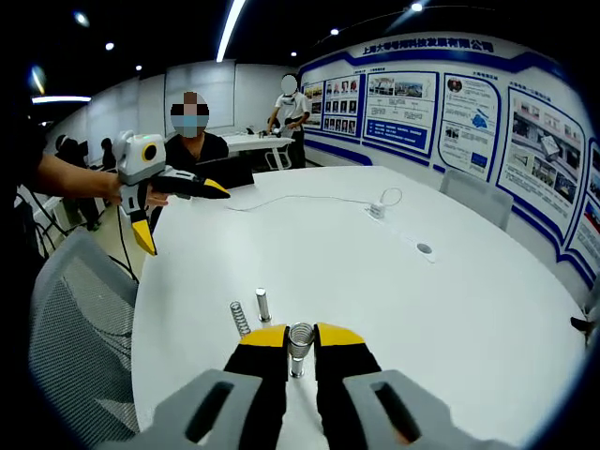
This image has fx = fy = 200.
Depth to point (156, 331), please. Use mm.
Estimated at 199 millimetres.
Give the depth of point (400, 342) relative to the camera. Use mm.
I'd say 215 millimetres.
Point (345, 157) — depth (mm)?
Roughly 3196 millimetres from the viewpoint.
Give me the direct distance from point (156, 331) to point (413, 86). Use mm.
Approximately 2773 millimetres.
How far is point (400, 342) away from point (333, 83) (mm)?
My estimate is 3868 millimetres.
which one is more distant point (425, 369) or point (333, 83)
Point (333, 83).
